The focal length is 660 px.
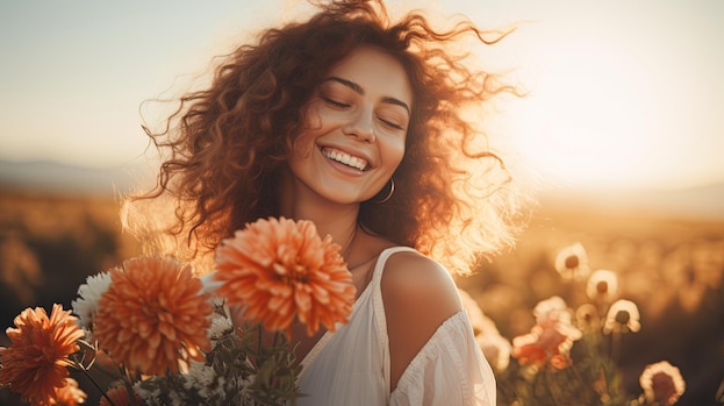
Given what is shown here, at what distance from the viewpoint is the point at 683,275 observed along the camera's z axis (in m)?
4.42

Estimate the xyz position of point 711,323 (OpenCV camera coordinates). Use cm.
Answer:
(232, 80, 436)

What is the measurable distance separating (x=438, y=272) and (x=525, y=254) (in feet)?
13.0

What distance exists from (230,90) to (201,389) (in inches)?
50.8

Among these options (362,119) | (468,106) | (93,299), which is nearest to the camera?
(93,299)

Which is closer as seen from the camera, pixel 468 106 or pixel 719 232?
pixel 468 106

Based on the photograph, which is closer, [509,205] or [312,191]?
[312,191]

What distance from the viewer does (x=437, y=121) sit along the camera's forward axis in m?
2.23

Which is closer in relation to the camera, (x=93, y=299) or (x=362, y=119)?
(x=93, y=299)

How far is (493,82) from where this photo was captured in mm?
2325

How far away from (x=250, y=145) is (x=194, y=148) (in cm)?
28

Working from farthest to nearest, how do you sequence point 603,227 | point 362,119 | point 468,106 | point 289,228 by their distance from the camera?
1. point 603,227
2. point 468,106
3. point 362,119
4. point 289,228

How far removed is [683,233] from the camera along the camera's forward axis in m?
8.10

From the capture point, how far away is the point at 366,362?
1.68 m

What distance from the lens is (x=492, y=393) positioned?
1758 mm

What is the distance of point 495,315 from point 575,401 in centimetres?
148

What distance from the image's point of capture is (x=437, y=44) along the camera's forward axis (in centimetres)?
219

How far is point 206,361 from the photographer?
46.7 inches

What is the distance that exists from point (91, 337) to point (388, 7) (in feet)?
4.68

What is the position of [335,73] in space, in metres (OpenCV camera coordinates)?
(-0.08, -0.38, 1.94)

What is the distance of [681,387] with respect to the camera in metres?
2.35

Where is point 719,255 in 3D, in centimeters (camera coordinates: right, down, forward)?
(225, 33, 414)

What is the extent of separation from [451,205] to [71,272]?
4684 mm
